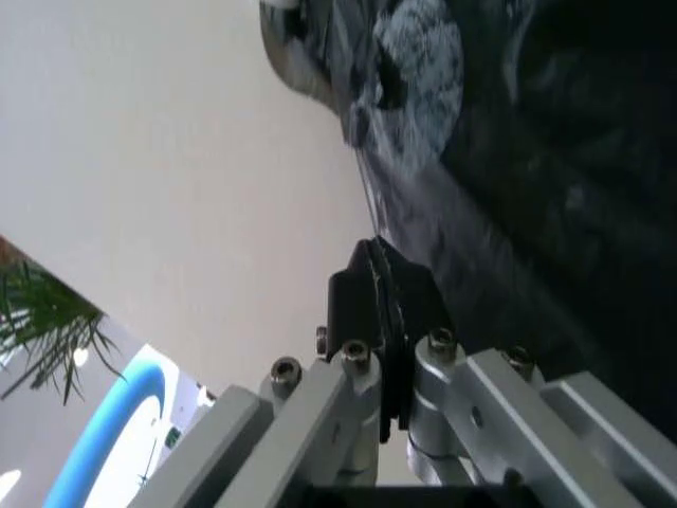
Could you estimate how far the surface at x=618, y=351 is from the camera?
13.2 centimeters
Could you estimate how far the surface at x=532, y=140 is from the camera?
13.7 centimeters
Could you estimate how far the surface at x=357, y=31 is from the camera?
15.1 centimeters
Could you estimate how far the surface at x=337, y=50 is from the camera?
15.6 centimeters
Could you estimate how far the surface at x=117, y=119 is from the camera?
34.0 centimeters
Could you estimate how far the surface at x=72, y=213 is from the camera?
49.3 centimeters
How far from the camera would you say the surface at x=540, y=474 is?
6.1 centimeters
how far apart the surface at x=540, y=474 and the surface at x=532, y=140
10.8 centimeters
